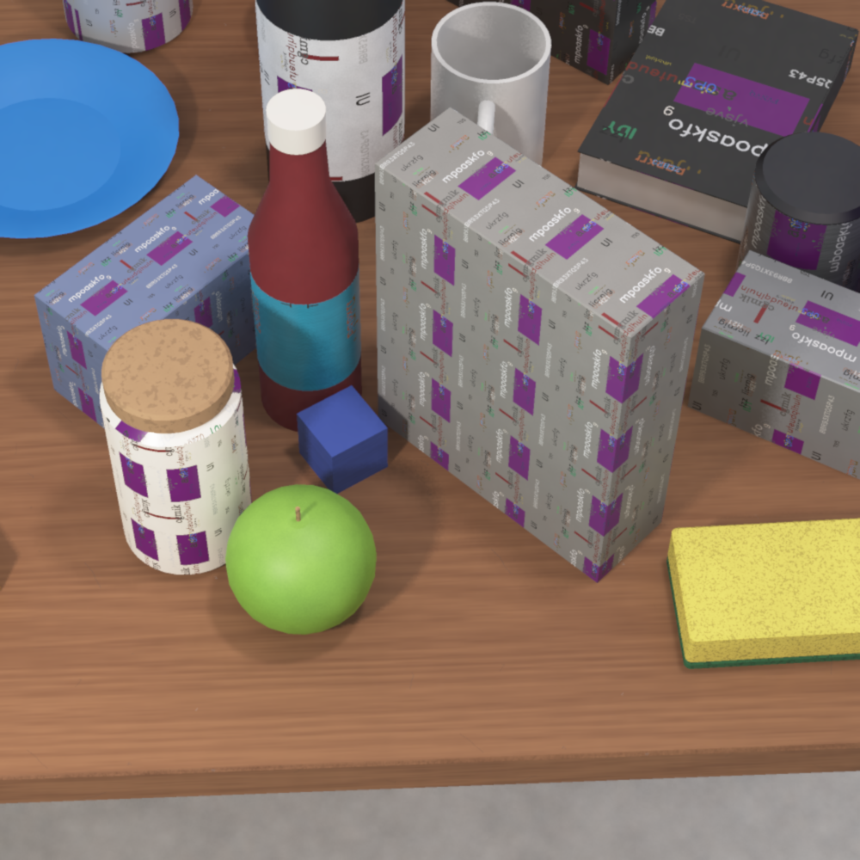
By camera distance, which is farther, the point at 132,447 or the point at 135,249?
the point at 135,249

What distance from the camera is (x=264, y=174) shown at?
1343mm

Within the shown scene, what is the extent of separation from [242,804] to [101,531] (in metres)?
0.998

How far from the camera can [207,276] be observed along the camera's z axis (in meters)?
1.173

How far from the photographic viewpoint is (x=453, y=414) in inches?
45.40

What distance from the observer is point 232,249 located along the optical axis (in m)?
1.186

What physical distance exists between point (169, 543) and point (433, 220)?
0.232 m

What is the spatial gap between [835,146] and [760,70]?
6.53 inches

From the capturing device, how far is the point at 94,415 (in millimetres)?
1214

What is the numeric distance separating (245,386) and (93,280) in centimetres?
11.9

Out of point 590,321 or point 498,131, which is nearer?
point 590,321

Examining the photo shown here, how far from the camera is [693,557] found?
3.700 ft

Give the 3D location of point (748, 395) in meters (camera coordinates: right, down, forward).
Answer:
(0.183, -0.020, 1.194)

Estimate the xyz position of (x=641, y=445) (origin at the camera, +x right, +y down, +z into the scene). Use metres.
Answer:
(0.110, 0.008, 1.081)

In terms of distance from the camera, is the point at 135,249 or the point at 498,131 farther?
the point at 498,131

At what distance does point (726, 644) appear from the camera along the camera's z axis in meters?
1.102

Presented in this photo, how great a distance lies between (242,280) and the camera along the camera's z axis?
1198 mm
